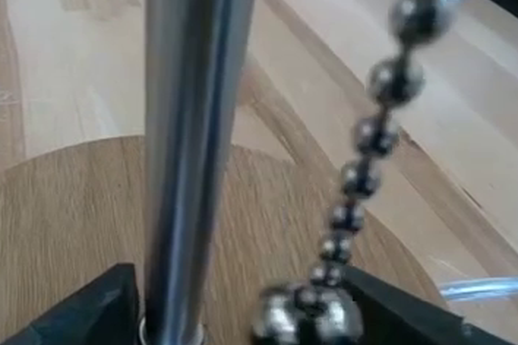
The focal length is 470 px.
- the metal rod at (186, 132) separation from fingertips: 5 cm
